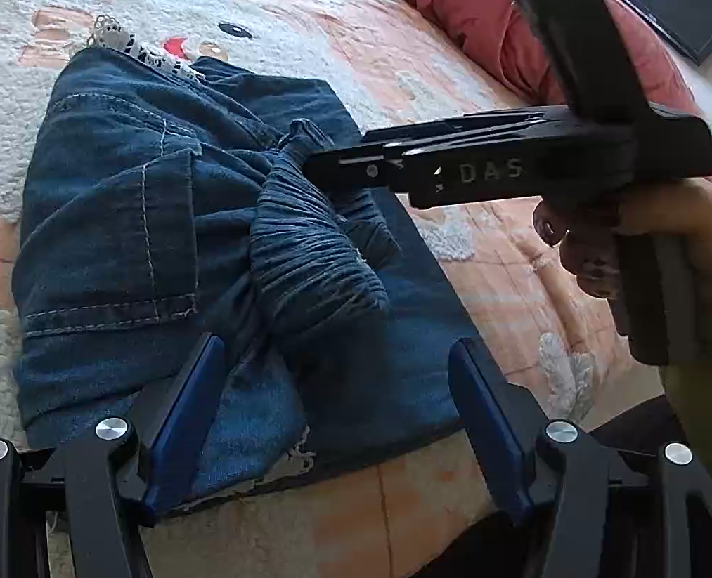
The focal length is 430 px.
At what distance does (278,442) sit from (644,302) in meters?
0.17

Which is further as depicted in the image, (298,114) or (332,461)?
(298,114)

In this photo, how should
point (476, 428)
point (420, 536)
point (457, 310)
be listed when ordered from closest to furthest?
1. point (476, 428)
2. point (420, 536)
3. point (457, 310)

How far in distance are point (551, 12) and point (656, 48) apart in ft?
2.52

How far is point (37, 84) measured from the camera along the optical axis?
16.8 cm

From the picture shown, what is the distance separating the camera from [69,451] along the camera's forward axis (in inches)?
2.56

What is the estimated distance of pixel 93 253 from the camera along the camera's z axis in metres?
0.11

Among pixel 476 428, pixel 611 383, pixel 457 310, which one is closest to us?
pixel 476 428

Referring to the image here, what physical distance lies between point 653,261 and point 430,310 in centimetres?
10.8

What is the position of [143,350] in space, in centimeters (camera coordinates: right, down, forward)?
(-5.9, 1.9, 11.1)

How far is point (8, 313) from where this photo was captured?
0.11 meters

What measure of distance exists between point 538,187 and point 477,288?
0.13 m

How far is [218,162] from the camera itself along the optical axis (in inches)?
6.18

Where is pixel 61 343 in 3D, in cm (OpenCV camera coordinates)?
(-8.0, 1.8, 9.9)

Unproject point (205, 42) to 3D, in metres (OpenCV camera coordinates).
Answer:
(-0.115, -0.187, 0.277)

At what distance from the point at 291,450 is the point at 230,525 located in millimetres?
34

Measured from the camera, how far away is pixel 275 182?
0.533 feet

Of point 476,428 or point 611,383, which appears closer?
point 476,428

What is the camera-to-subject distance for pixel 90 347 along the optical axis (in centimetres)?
10.3

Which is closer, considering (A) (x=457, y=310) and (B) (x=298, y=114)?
(A) (x=457, y=310)

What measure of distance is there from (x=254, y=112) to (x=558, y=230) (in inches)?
6.68

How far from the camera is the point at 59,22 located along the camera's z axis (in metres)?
0.20

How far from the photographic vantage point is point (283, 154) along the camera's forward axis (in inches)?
7.04
